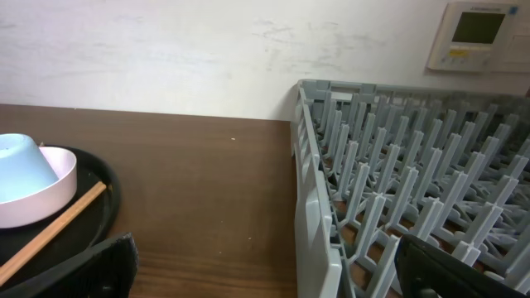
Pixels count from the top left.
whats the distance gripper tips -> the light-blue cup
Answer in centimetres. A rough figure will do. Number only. 34
